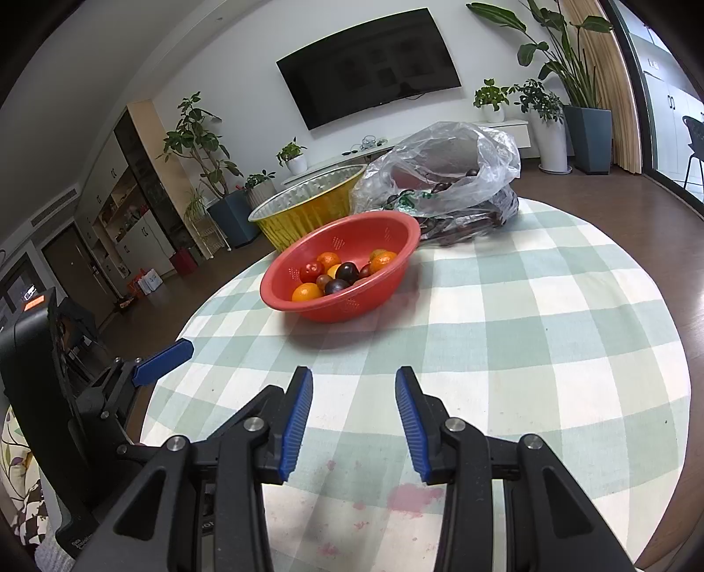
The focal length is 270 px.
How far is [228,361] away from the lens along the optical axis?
1.040 feet

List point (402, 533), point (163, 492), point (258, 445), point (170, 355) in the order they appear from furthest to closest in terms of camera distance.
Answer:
point (170, 355) > point (402, 533) > point (258, 445) > point (163, 492)

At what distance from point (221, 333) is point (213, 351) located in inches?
1.51

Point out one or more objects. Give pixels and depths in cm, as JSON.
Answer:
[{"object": "bowl", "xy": [386, 230], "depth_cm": 34.5}]

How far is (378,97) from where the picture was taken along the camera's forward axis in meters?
1.693

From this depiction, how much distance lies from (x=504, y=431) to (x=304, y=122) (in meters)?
2.548

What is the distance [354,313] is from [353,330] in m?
0.018

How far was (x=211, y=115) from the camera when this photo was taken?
1.935m

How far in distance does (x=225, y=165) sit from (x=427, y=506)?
2879mm

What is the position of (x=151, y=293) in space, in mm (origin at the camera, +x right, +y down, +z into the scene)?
(-2931, -176, 3129)

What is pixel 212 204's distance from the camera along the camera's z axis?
2.404 metres

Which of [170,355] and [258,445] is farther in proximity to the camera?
[170,355]

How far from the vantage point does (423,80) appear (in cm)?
151.1

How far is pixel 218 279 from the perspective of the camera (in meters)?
2.195

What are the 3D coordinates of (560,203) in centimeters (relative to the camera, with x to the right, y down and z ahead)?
(121.5, -59.7, 115.1)

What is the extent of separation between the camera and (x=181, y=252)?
271.6cm

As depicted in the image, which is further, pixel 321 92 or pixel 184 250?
pixel 184 250

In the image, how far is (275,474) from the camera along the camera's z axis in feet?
0.211
